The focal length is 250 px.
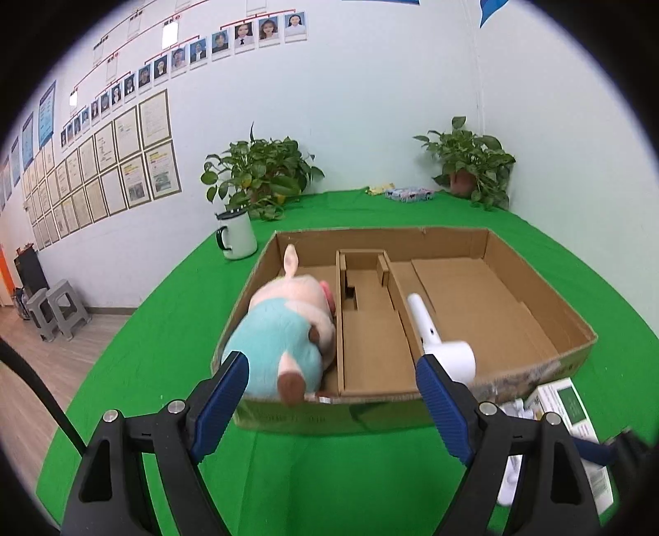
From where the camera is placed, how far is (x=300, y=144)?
1128mm

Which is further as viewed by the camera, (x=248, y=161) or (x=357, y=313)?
(x=248, y=161)

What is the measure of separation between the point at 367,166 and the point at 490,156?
0.61m

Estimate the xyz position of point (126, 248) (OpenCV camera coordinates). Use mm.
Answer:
(-1637, -298, 1496)

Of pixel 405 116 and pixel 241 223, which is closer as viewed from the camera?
pixel 241 223

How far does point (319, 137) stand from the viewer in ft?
3.62

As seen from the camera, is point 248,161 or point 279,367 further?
point 248,161

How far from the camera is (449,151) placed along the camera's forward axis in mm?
915

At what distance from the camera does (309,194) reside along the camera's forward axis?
1213mm

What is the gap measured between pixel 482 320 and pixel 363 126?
110.7 cm

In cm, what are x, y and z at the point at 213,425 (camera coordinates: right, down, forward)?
(-4.3, 4.9, 7.2)

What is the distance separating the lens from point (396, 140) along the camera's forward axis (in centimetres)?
108.4

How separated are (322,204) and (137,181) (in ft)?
4.50

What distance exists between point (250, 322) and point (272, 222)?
698mm

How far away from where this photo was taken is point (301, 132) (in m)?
1.10

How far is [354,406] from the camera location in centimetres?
19.1

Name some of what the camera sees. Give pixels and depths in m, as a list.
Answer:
- open cardboard box [536,285]: 0.316 m
- white hair dryer [453,360]: 0.227 m
- white mug [237,235]: 0.581 m
- teal shirt [284,334]: 0.219 m

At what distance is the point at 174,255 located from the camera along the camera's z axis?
1497 mm
